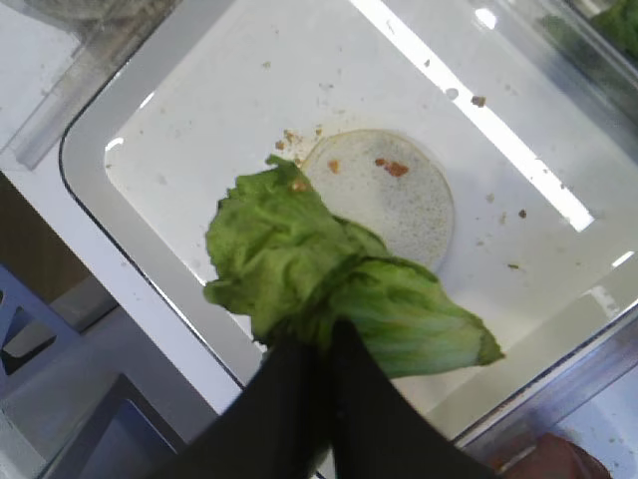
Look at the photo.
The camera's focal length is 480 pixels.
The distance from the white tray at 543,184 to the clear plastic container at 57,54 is 28cm.
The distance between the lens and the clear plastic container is 28cm.
